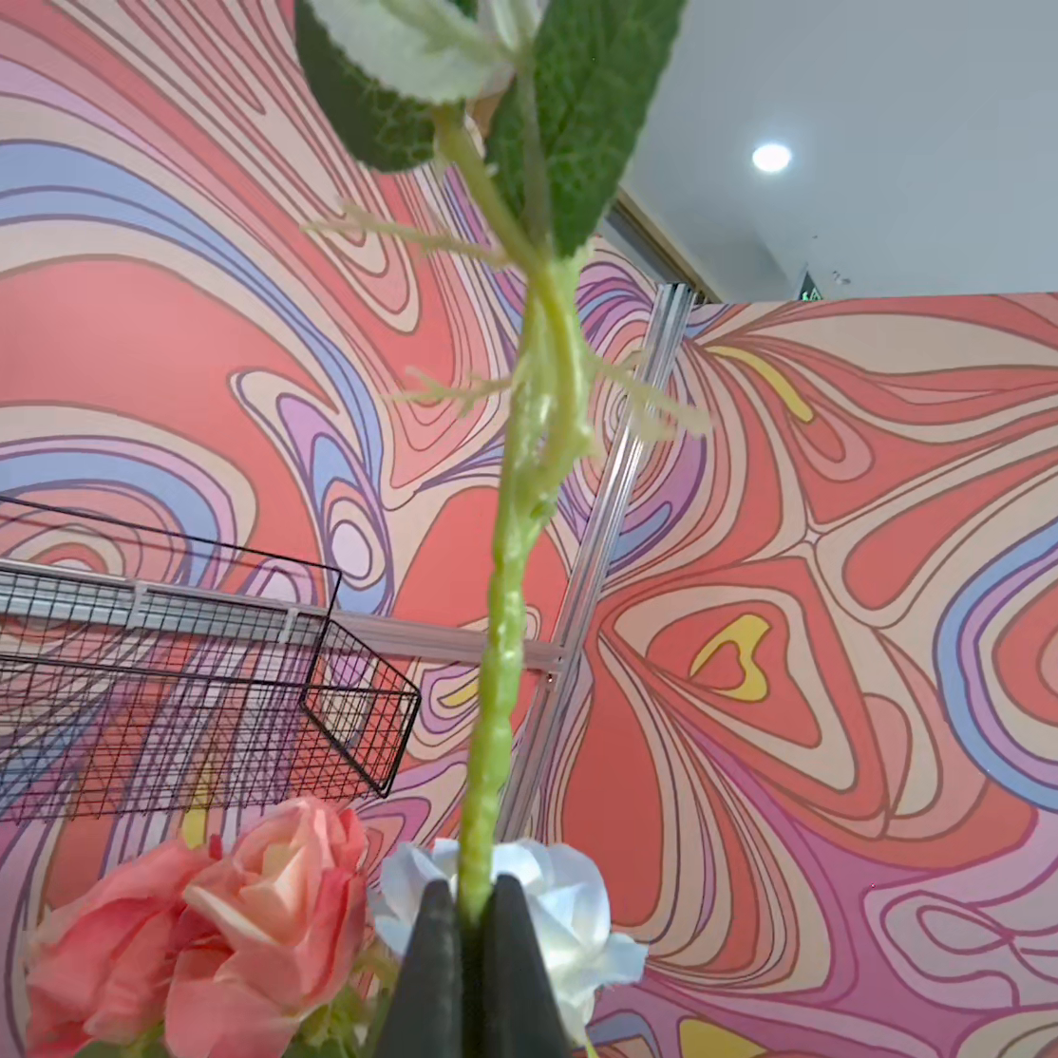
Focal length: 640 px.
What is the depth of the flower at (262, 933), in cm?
20.9
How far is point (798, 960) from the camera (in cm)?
65.8
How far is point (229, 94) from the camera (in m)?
0.50
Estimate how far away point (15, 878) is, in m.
0.52
